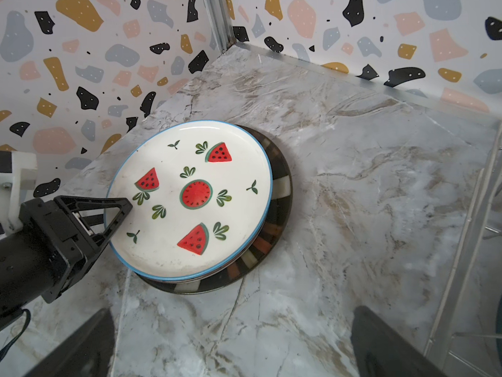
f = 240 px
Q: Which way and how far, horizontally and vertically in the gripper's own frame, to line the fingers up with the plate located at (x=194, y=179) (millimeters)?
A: left by 53 mm and down by 47 mm
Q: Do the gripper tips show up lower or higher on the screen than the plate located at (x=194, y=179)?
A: lower
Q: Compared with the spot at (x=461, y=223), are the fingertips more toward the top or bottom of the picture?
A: bottom
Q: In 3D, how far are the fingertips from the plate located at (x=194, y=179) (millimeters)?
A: 226 mm
